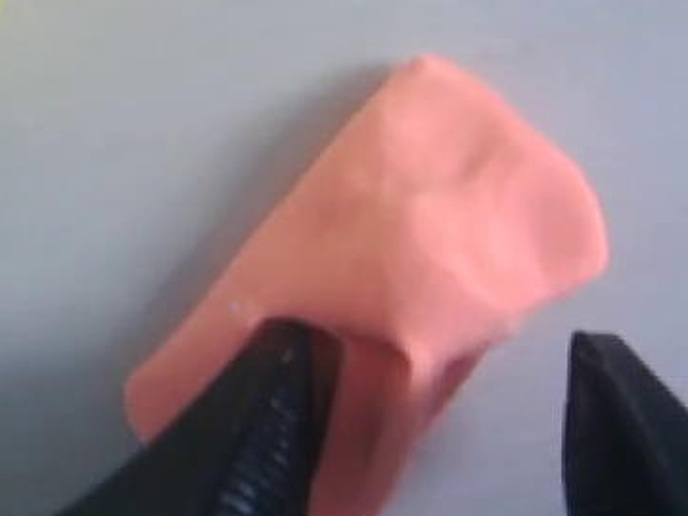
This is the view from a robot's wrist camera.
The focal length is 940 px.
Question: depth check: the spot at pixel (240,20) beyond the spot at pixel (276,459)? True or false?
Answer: True

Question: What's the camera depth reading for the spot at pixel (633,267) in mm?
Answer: 138 mm

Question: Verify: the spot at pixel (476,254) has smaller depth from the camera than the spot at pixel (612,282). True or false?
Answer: True

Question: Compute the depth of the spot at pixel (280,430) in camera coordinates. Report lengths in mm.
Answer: 102 mm

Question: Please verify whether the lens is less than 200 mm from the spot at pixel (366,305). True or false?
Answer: True

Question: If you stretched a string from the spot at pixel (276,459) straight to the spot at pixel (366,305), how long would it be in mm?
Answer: 22 mm

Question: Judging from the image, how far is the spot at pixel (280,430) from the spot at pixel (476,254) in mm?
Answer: 32 mm

